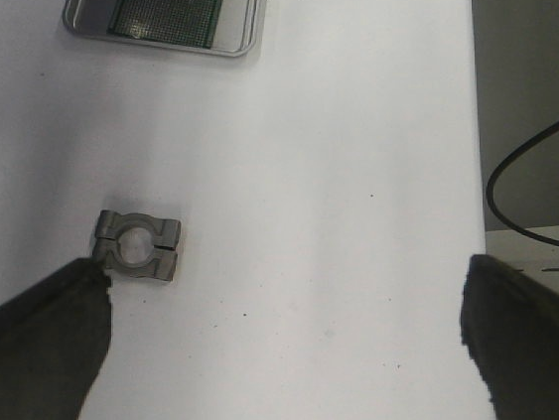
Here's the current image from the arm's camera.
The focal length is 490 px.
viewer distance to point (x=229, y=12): 38 cm
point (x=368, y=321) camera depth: 33 cm
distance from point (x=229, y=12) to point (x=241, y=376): 27 cm
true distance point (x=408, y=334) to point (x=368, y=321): 3 cm
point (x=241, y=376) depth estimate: 31 cm
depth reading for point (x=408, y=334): 33 cm
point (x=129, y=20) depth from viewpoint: 37 cm
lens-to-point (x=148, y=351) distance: 31 cm
